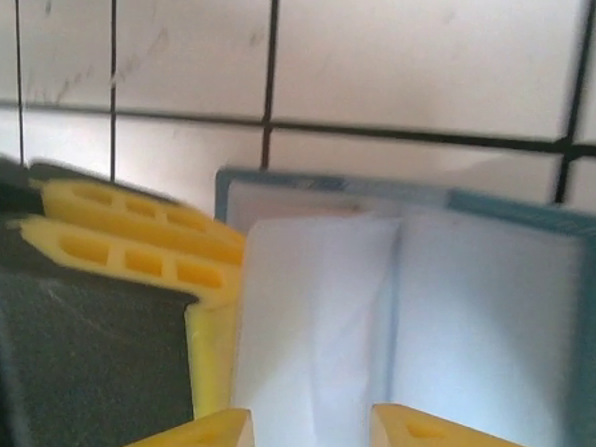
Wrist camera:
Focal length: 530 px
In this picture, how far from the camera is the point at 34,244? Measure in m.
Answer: 0.096 metres
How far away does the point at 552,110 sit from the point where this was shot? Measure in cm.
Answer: 12.9 centimetres
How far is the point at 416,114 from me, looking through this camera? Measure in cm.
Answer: 15.2 centimetres
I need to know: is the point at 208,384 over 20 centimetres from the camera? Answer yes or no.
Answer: No
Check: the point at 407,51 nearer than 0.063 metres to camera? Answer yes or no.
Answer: No
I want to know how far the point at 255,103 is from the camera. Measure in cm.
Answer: 19.2 centimetres
